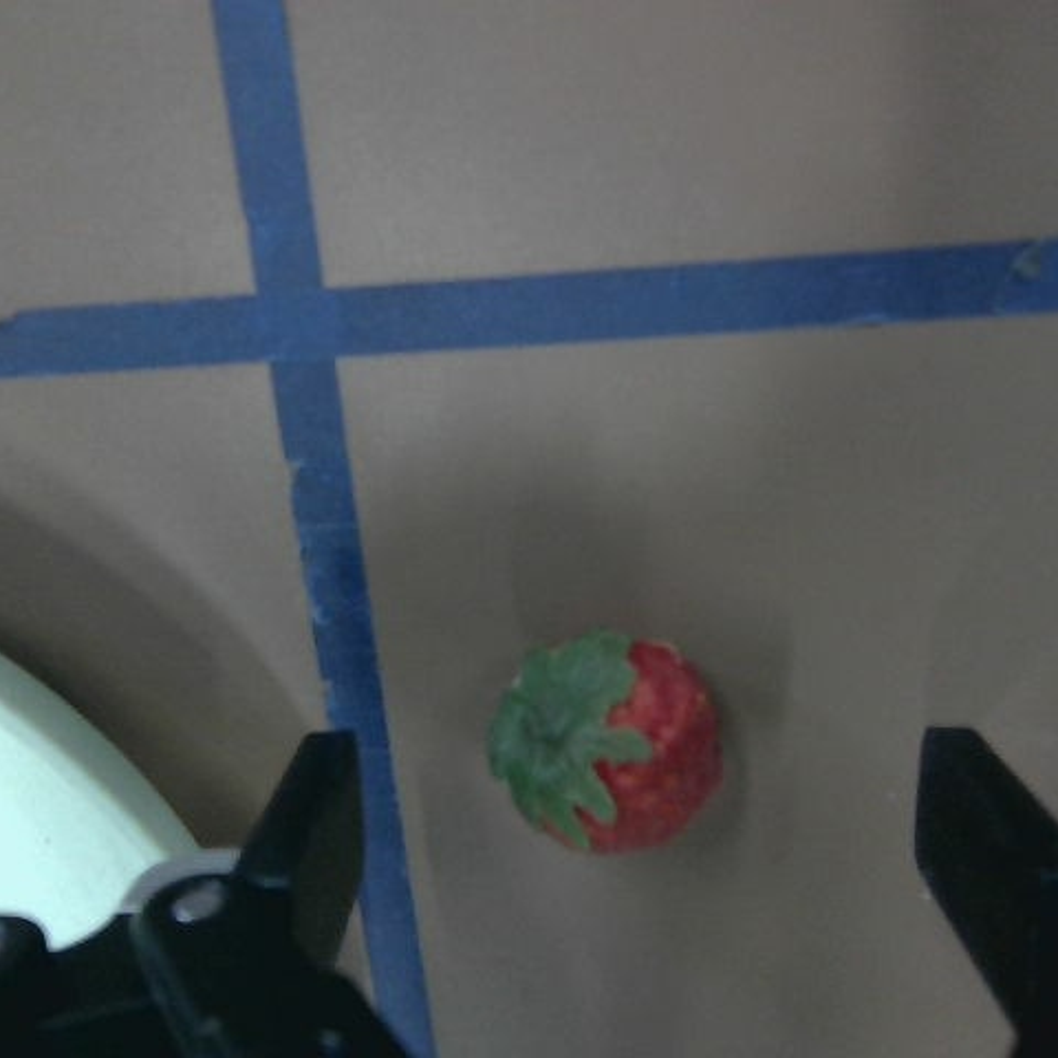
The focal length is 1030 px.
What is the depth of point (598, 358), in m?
0.144
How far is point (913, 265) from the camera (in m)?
0.137
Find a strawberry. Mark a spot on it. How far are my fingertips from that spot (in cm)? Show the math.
Where the fingertips would meet: at (639, 775), depth ≈ 15.9 cm
Strawberry: at (602, 737), depth ≈ 13.5 cm
Ahead = object depth − fingertip depth = 13.5 − 15.9 = -2.4 cm
Right of the fingertips ≈ -0.6 cm
Down from the fingertips ≈ -1.1 cm
Distance = √(ahead² + right² + down²) = √((-2.4)² + (-0.6)² + (-1.1)²) = 2.7 cm
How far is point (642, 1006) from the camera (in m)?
0.184
